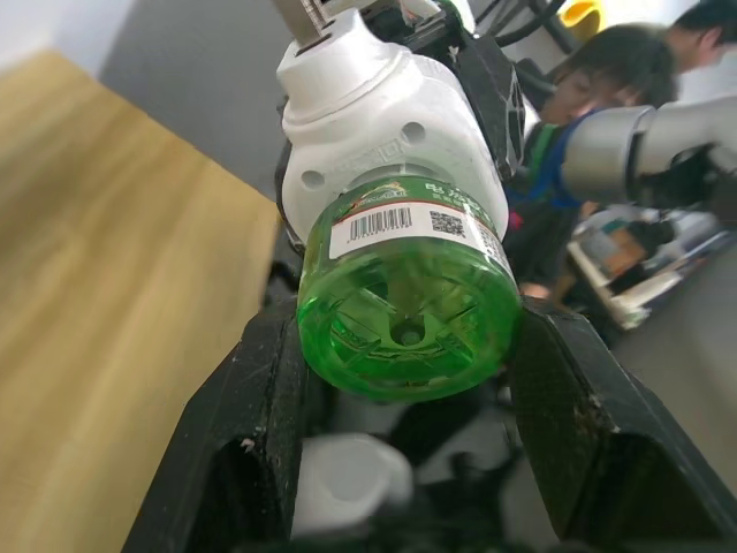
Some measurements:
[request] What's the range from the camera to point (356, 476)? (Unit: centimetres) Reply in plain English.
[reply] The camera sees point (356, 476) at a depth of 41.9 cm.
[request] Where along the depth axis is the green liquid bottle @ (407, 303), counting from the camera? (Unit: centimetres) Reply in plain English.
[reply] Measured from the camera, the green liquid bottle @ (407, 303) is 8.3 cm away.
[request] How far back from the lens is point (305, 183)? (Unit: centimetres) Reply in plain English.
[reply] Along the camera's viewing axis, point (305, 183) is 10.6 cm out.
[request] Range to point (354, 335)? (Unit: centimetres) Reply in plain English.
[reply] Relative to the camera, point (354, 335) sits at a depth of 8.7 cm.
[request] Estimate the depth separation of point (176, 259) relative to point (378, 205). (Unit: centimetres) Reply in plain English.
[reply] Along the optical axis, point (176, 259) is offset behind point (378, 205) by 34.6 cm.
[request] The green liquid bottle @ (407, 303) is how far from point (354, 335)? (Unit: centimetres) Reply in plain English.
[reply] From point (354, 335) to the green liquid bottle @ (407, 303) it is 1.2 cm.
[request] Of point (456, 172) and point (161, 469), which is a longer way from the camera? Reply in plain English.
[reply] Between point (161, 469) and point (456, 172), the one that lies farther from the camera is point (456, 172).
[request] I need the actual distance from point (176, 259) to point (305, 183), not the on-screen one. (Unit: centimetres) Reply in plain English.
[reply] Measured point to point, point (176, 259) and point (305, 183) are 36.8 cm apart.
